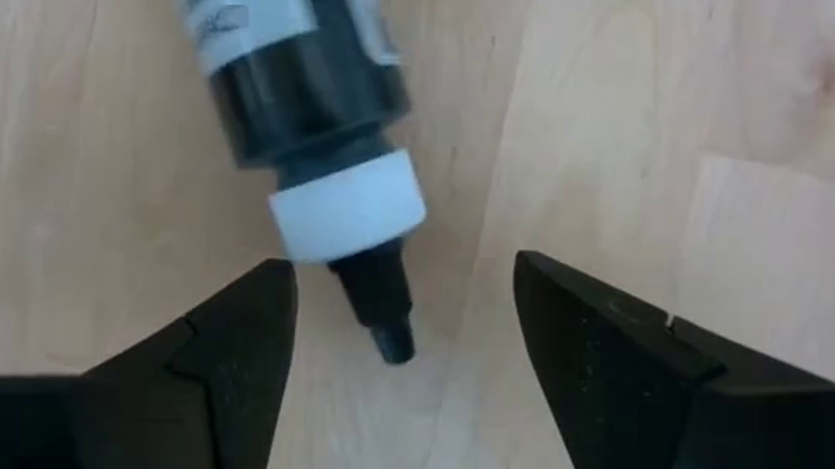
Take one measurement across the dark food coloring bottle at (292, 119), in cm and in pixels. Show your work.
True size ≈ 3.3 cm
Edges: (230, 140), (403, 84)
Size in the image = sqrt((403 - 230)^2 + (140 - 84)^2) = 182 px
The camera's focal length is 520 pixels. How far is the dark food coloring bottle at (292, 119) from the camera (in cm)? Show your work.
Depth = focal length * true size / size in the image = 520 * 3.3 / 182 = 9.4 cm
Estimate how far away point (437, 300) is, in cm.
12.2
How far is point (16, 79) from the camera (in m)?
0.118
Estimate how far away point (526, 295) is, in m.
0.101
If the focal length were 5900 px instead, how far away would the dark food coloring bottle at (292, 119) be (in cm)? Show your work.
Depth = focal length * true size / size in the image = 5900 * 3.3 / 182 = 107.0 cm
